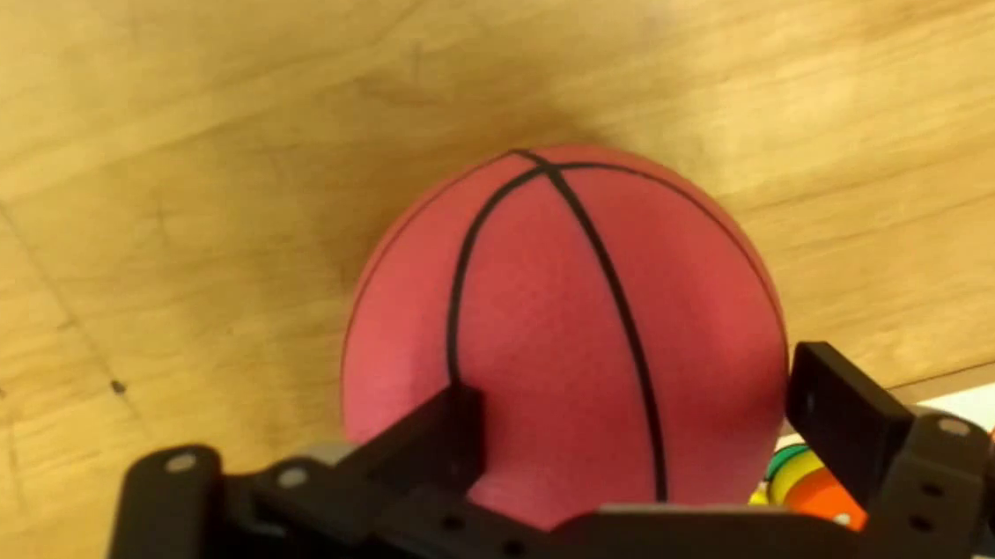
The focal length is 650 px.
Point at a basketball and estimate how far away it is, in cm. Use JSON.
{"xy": [566, 289], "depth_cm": 13.6}
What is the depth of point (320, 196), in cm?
21.7
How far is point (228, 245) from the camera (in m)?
0.221
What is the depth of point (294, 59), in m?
0.200
